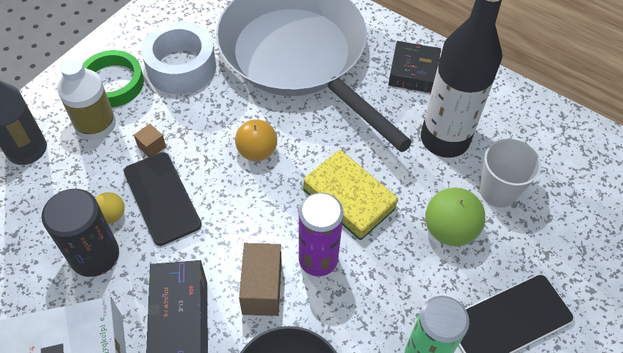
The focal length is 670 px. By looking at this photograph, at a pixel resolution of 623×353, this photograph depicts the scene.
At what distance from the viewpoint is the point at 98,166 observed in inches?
38.51

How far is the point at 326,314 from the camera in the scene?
0.86 m

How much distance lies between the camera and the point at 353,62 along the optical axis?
1.03m

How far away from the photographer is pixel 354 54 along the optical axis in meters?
1.07

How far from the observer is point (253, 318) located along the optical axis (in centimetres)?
85.7

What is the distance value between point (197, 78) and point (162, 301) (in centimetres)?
38.6

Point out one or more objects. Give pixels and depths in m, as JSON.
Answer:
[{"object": "ball", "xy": [111, 206], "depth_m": 0.898}, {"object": "phone", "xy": [516, 318], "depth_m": 0.855}, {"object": "pan", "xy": [300, 51], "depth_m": 1.102}, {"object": "sponge", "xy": [353, 193], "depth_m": 0.925}]

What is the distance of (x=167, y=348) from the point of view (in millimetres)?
764

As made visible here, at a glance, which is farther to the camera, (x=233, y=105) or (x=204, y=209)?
(x=233, y=105)

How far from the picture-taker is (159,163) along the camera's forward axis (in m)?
0.97

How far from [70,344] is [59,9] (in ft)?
5.25

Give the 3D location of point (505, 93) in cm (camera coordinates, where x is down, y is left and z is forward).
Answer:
(-13.1, -30.9, 106.6)

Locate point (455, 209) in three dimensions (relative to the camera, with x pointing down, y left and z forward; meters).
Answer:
(0.043, -0.185, 0.867)

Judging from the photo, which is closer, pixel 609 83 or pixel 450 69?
pixel 450 69

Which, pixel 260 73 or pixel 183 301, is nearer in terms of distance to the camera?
pixel 183 301

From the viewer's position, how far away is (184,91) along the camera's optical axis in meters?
1.05

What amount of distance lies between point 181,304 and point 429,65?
0.54m

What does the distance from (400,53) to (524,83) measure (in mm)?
205
